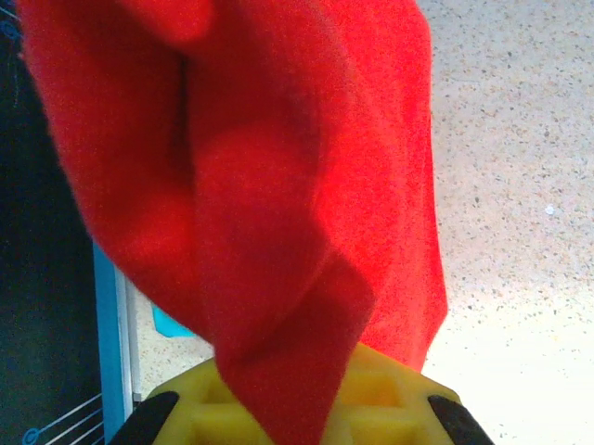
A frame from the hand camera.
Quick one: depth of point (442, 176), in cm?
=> 35.5 centimeters
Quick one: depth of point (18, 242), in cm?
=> 37.2 centimeters
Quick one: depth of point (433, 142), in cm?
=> 35.7 centimeters
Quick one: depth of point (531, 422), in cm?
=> 33.6 centimeters
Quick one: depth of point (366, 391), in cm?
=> 7.1 centimeters
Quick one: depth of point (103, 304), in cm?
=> 46.2 centimeters
